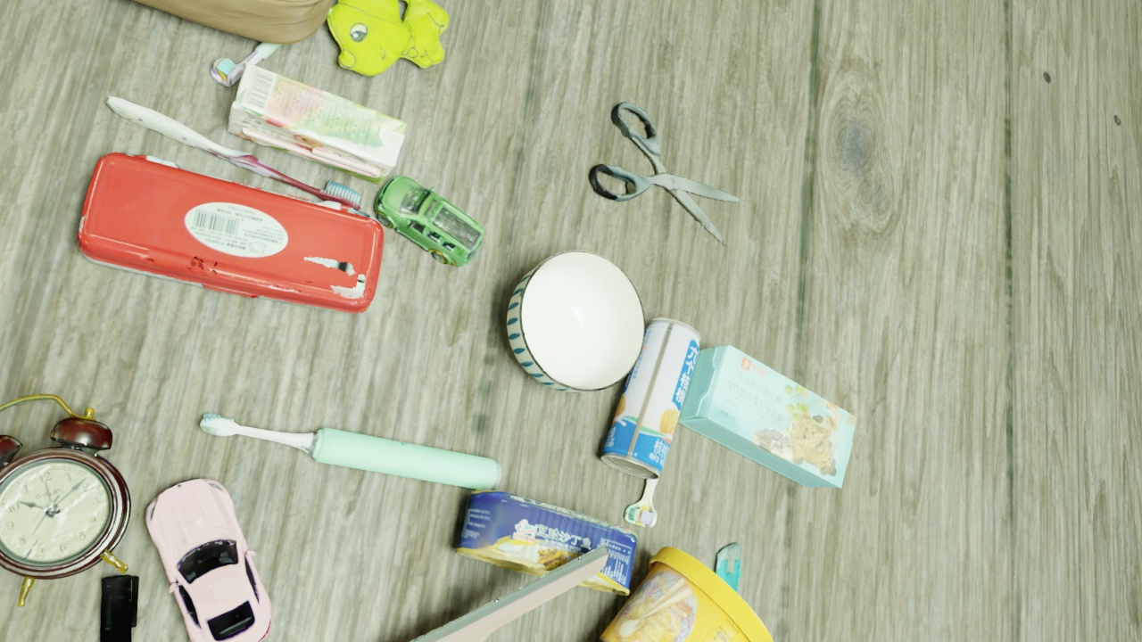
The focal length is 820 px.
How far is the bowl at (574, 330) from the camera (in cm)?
68.2
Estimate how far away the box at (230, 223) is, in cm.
59.1
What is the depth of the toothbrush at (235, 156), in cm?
60.8
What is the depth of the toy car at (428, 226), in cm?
66.0
